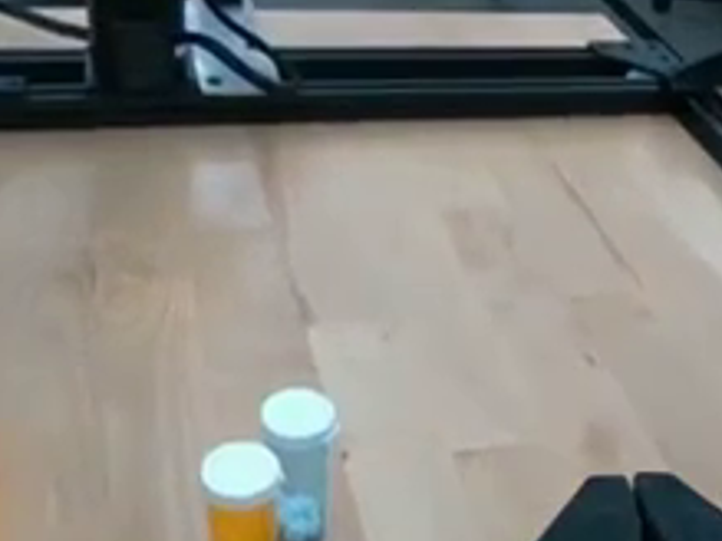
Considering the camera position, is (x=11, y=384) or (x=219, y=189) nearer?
(x=11, y=384)

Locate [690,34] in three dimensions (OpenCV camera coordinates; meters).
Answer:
(0.988, -0.705, 3.131)

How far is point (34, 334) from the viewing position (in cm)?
51.1

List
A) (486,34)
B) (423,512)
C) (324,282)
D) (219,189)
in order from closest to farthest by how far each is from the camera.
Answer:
1. (423,512)
2. (324,282)
3. (219,189)
4. (486,34)

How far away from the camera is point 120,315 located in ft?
1.724

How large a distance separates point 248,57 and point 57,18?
0.163 meters

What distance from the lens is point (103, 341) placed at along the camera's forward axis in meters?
0.508

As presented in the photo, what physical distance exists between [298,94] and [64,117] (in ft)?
0.454

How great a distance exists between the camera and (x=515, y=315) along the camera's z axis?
54.3 cm

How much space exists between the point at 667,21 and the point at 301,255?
113.56 inches

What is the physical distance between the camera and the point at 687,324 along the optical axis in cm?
54.5

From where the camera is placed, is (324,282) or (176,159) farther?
(176,159)

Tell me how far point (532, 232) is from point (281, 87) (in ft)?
0.626

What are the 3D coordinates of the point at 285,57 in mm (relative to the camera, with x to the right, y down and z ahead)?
(-46, -138, 724)

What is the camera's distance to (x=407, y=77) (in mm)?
747

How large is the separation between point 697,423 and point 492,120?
1.002 feet

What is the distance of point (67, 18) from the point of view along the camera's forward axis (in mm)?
783

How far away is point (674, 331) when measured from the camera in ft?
1.768

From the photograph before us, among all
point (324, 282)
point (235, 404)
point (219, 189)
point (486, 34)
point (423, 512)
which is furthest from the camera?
point (486, 34)

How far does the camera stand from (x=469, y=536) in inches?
16.48

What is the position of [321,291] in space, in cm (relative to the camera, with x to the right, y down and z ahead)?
(-1.8, 1.1, 55.0)

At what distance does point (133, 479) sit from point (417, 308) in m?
0.171

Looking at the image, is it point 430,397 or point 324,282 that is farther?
point 324,282
